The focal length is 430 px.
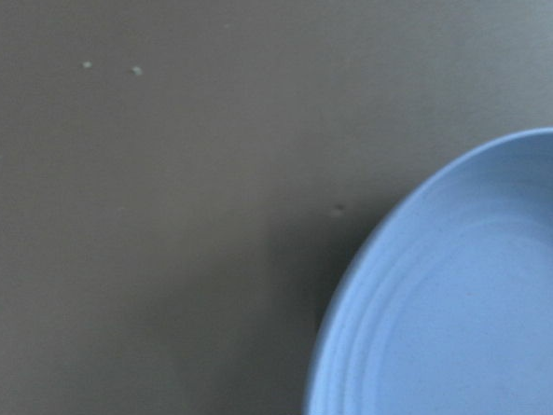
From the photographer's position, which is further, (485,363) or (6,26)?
(485,363)

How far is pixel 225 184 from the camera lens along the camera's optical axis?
17.7 centimetres

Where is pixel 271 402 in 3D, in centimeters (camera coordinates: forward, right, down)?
(18.7, -0.2, 8.5)

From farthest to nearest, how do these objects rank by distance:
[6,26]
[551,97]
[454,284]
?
[551,97] > [454,284] > [6,26]

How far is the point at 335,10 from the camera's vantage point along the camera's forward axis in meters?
0.184

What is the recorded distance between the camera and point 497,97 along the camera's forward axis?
20.7 cm

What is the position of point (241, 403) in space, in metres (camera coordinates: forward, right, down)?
(0.184, -0.015, 0.084)

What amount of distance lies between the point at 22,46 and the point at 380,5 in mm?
144

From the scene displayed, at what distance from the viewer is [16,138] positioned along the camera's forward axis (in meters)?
0.158

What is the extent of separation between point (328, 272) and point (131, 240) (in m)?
0.084

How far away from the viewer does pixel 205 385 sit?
0.591 ft

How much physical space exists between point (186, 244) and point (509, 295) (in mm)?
140

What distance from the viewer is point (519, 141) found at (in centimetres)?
16.9

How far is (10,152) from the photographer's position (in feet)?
0.516

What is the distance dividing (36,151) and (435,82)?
0.169 metres

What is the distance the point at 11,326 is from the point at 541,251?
220 millimetres

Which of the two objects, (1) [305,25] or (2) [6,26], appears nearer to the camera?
(2) [6,26]

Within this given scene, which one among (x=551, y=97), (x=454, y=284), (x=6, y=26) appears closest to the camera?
(x=6, y=26)

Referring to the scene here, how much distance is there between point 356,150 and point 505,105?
0.080m

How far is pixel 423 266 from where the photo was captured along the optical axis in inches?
6.83

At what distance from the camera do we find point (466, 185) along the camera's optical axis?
171mm

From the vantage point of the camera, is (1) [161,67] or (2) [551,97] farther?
(2) [551,97]

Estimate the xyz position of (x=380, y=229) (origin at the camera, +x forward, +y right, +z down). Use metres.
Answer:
(0.160, 0.038, 0.008)
